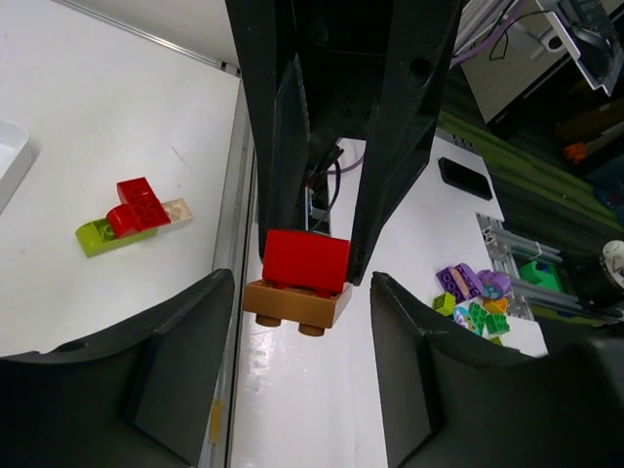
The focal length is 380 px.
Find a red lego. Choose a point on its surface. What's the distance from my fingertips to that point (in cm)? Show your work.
Where the fingertips would meet: pixel (296, 280), depth ~ 14.9 cm
Red lego: pixel (302, 258), depth ~ 14.5 cm
Forward = object depth - fingertip depth = 14.5 - 14.9 = -0.4 cm
Right of the fingertips ~ 0.3 cm
Down from the fingertips ~ -0.9 cm
Total distance = sqrt(forward**2 + right**2 + down**2) = sqrt((-0.4)**2 + 0.3**2 + (-0.9)**2) = 1.0 cm
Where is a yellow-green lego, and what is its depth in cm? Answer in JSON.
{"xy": [96, 234], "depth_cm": 41.4}
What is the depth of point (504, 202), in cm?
285.6
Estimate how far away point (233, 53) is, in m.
0.72
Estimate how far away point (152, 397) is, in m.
0.08
